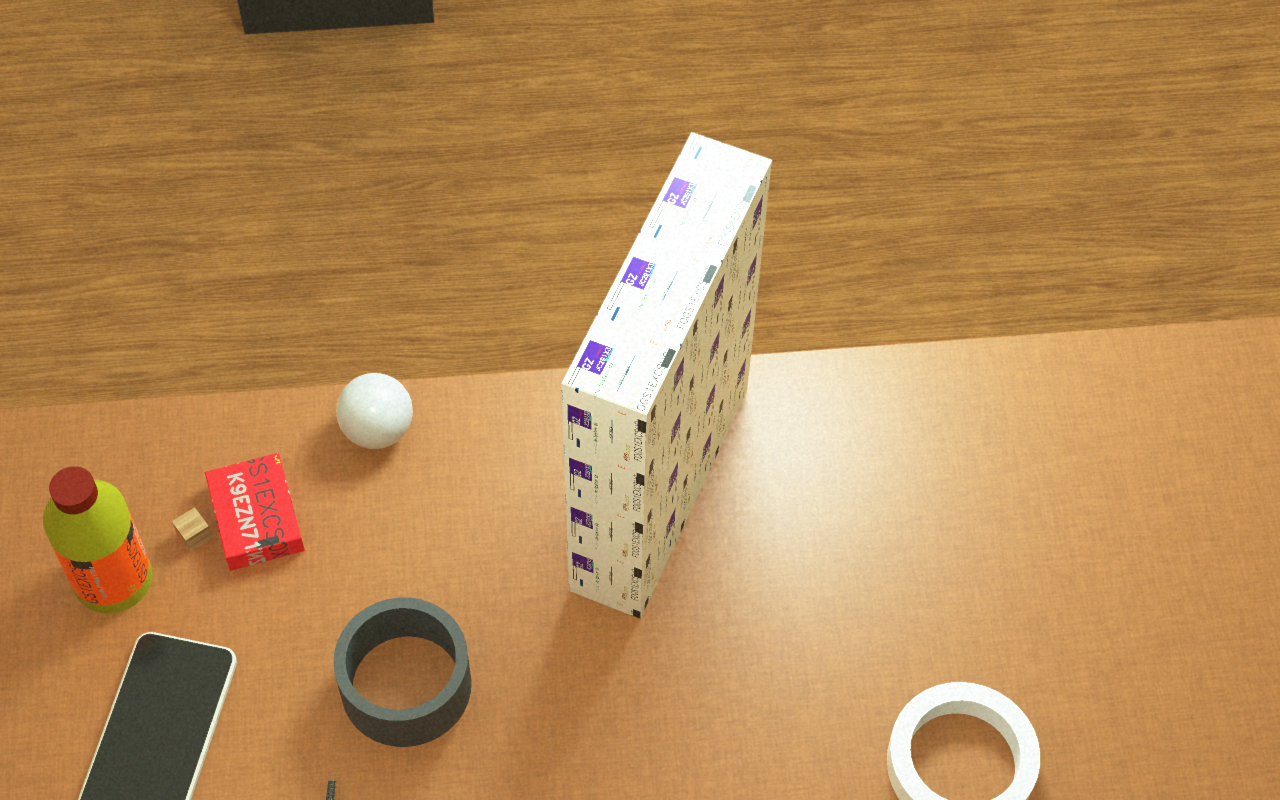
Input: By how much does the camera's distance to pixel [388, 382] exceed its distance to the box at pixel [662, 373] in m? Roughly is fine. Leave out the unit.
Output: 0.3
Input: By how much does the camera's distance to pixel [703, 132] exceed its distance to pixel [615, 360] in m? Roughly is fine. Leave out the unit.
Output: 1.6
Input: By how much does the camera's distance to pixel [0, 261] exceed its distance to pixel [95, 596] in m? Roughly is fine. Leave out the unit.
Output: 1.2
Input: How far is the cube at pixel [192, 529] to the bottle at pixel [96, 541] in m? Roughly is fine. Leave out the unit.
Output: 0.1
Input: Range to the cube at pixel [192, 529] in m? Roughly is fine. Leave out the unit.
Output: 1.6
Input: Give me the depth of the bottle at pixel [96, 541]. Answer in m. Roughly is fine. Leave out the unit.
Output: 1.5
